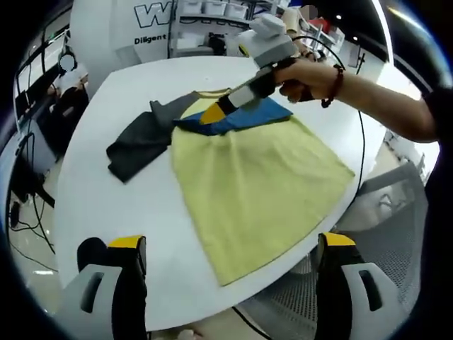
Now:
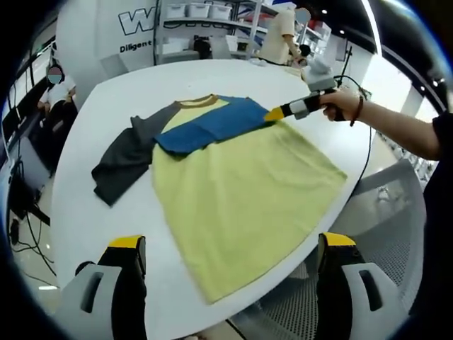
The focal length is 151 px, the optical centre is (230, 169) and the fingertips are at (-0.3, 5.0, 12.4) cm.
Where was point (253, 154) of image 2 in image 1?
[268, 145]
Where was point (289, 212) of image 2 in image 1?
[302, 199]
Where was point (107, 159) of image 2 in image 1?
[124, 137]
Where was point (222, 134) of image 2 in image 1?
[241, 124]
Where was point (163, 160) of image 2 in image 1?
[183, 142]
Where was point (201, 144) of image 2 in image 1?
[220, 130]
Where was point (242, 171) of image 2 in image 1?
[259, 158]
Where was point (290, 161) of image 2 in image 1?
[302, 154]
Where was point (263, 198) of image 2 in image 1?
[278, 185]
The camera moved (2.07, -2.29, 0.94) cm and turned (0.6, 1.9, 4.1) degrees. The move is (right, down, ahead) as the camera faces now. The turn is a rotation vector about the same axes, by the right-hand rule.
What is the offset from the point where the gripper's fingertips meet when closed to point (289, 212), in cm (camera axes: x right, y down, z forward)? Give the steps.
Same point in image 1: (302, 199)
Lens distortion: small
With the camera's turn undone = (302, 199) rotated by (-0.6, -1.9, -4.1) degrees = (298, 195)
Disparity in y = 195 − 212 = -17 px
Pixels from centre = 195 − 169 = 26 px
Depth = (focal length × move down − pixels from centre × move ahead) ÷ disparity = (151 × (-2.29) − 26 × 0.94) ÷ (-17) = (-345.79 − 24.44) ÷ (-17) = -370.23 ÷ (-17) = 21.8 cm
Right of the camera ≈ 9.4 cm
Down from the camera ≈ 6.6 cm
Offset = (right, down, depth) − fingertips = (9.4, 6.6, 21.8) − (-0.3, 5.0, 12.4) = (9.7, 1.6, 9.4) cm
Between the fingers? no
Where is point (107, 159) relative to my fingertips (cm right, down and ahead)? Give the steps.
Same point in image 1: (124, 137)
Lens distortion: too large to triangulate
Depth ≈ 22.1 cm
Right of the camera ≈ -23.8 cm
Down from the camera ≈ -2.1 cm
Offset = (right, down, depth) − fingertips = (-23.8, -2.1, 22.1) − (-0.3, 5.0, 12.4) = (-23.5, -7.1, 9.7) cm
Between the fingers? no
